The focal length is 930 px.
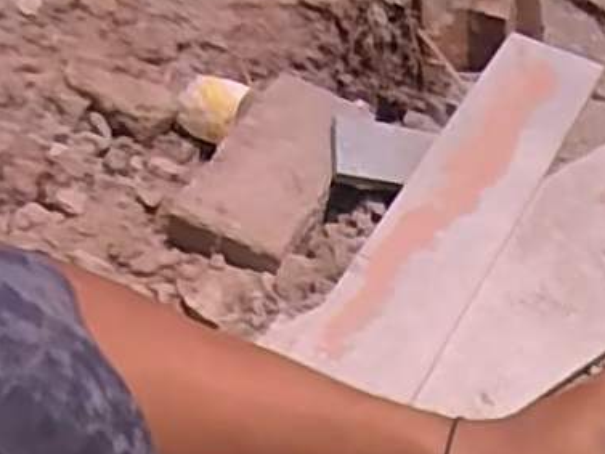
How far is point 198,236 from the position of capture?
0.84 metres

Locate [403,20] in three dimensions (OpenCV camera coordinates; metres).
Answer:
(0.113, -0.223, 1.031)

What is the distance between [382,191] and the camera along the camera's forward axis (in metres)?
0.89

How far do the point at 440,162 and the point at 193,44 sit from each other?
1.091ft

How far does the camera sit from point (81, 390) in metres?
0.21

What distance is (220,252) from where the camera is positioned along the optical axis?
0.84 meters

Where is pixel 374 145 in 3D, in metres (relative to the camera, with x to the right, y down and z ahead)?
(0.071, -0.077, 0.901)

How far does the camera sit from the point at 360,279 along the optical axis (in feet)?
2.56

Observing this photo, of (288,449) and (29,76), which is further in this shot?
(29,76)

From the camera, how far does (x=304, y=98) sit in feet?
3.14

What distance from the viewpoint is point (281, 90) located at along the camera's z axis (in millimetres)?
959

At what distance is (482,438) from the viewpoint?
15.60 inches

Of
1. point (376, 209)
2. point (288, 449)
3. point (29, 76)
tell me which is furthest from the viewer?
point (29, 76)

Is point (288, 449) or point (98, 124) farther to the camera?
point (98, 124)

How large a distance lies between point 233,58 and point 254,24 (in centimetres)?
4.8

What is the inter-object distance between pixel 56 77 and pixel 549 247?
0.51m

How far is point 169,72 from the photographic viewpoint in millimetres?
1021

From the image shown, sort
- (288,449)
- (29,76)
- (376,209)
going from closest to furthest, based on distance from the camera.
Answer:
(288,449) < (376,209) < (29,76)

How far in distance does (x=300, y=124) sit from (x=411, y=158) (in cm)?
11.1

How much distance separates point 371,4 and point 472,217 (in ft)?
1.11

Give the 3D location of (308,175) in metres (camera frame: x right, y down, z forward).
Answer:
(0.009, -0.046, 0.871)

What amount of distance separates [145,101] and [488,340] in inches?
17.52
